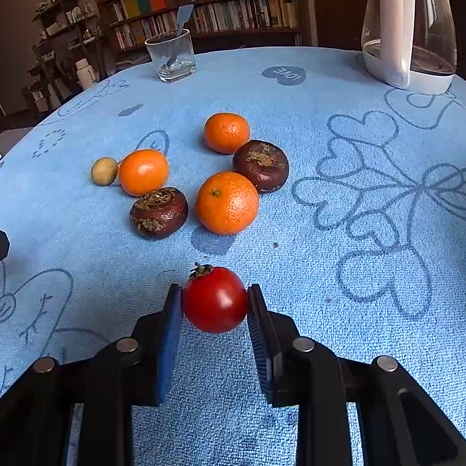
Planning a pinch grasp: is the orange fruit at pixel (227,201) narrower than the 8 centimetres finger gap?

Yes

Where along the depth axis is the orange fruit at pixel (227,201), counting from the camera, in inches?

6.4 inches

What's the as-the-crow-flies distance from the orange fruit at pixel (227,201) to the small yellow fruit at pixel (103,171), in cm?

13.4 centimetres

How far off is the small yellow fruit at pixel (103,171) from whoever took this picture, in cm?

23.5 centimetres

